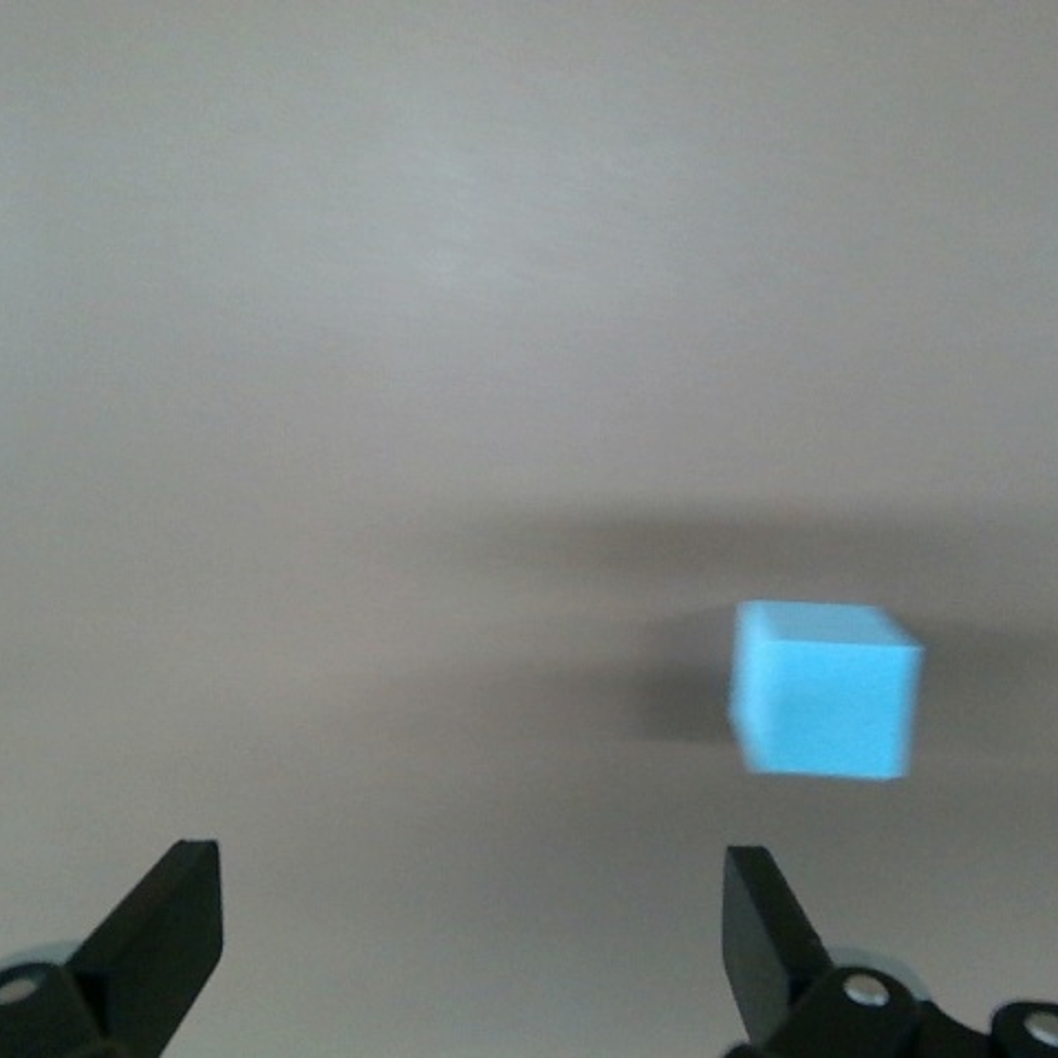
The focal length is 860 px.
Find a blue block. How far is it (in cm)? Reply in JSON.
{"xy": [823, 671], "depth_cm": 35.0}
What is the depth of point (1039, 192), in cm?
35.8
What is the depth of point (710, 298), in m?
0.38
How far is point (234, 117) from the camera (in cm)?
37.7
